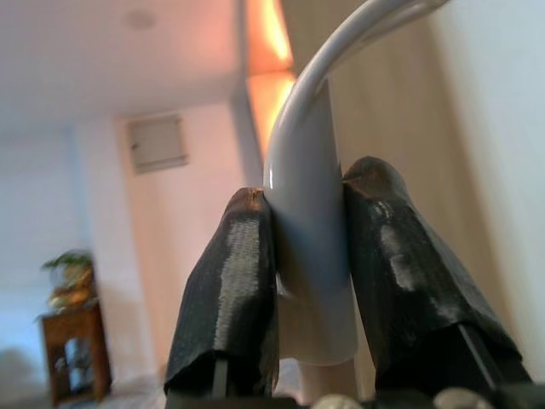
> how far away is the spot at column 484, row 256 from the camera in this shot
Answer in a sentence.
The camera is 89.4 cm from the spot at column 484, row 256.
> When you look at this picture and think about how far things are from the camera, which would you say is nearer, the spot at column 341, row 316 or the spot at column 534, row 144? Answer in a sentence.
The spot at column 341, row 316 is closest.
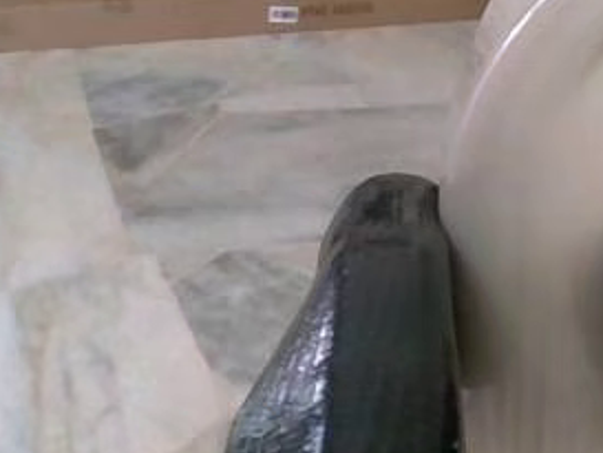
> how far away is the spot at column 559, row 135 from the camera in this shot
Answer in a sentence.
The camera is 7.1 cm from the spot at column 559, row 135.
> When you look at this picture and think about how far things are from the camera, which would you say is nearer, the spot at column 573, row 261 or the spot at column 184, row 312? Answer in a sentence.
The spot at column 573, row 261 is closest.
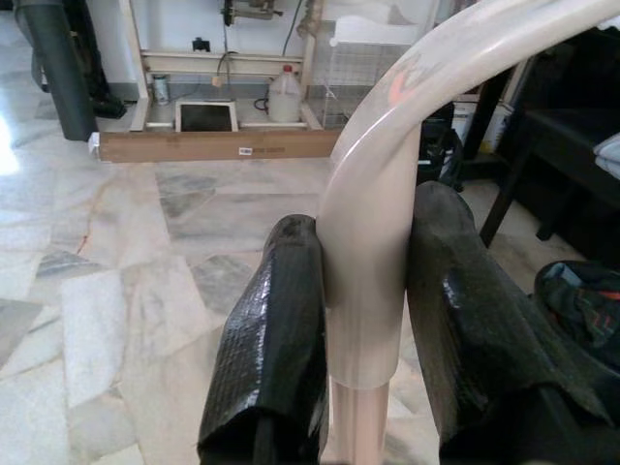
> how far away is the spot at column 71, row 439 from the camera in this shot
Answer in a sentence.
The camera is 72.0 cm from the spot at column 71, row 439.
